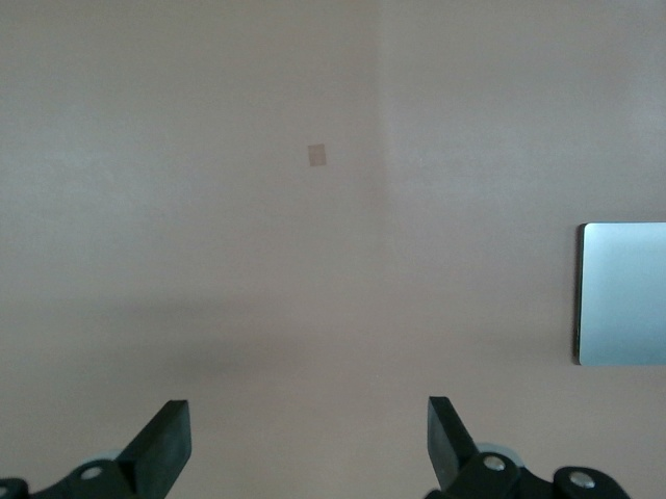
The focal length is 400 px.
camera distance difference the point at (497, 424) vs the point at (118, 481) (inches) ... 19.8
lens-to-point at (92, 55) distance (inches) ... 21.8
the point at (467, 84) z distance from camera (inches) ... 22.2
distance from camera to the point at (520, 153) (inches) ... 22.5
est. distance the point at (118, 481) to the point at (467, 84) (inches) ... 23.6
